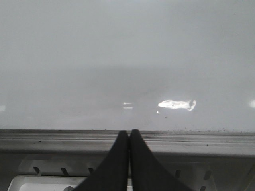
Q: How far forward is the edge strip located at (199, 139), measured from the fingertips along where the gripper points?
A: 4.0 cm
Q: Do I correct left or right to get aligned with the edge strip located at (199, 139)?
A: right
